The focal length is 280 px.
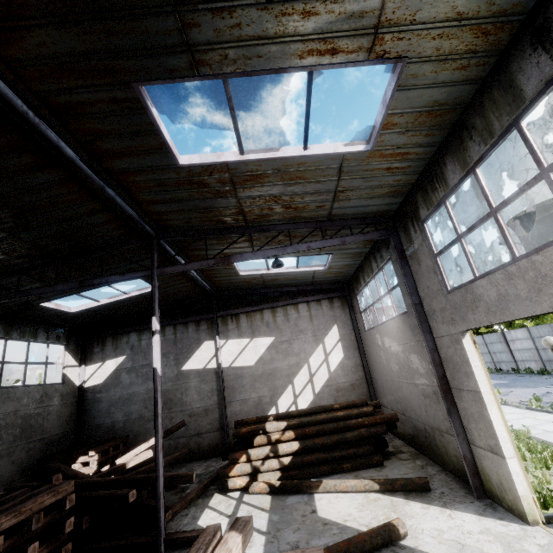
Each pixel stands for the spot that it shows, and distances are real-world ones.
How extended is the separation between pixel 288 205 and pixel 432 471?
9.34 meters

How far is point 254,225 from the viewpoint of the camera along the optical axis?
9266mm

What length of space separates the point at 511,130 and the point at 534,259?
2.16 metres

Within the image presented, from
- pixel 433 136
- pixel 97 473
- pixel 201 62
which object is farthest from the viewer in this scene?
pixel 97 473

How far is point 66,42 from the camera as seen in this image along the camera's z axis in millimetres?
3955

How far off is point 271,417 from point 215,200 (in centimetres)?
877

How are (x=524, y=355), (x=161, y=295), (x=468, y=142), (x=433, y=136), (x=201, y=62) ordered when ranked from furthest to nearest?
1. (x=524, y=355)
2. (x=161, y=295)
3. (x=433, y=136)
4. (x=468, y=142)
5. (x=201, y=62)

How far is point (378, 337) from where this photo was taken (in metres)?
12.5

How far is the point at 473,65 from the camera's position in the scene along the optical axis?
15.1 feet

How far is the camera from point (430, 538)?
5.64 m

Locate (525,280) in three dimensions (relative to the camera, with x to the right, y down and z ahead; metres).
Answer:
(4.22, 0.07, 4.68)

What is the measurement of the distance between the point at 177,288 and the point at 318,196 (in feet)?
32.0

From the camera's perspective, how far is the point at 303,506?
25.5ft

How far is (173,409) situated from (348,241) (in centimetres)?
1300

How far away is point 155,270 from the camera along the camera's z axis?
8953 millimetres

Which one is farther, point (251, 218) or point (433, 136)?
point (251, 218)

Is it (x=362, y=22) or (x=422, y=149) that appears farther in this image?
(x=422, y=149)

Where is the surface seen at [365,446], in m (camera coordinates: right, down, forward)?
(3.23, 6.14, 9.99)

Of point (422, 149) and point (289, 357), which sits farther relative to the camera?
point (289, 357)

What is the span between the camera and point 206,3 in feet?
11.9

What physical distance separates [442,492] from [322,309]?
9849 mm

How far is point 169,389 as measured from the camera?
50.2 feet

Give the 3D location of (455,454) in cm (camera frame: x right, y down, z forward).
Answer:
(505, 502, 779)
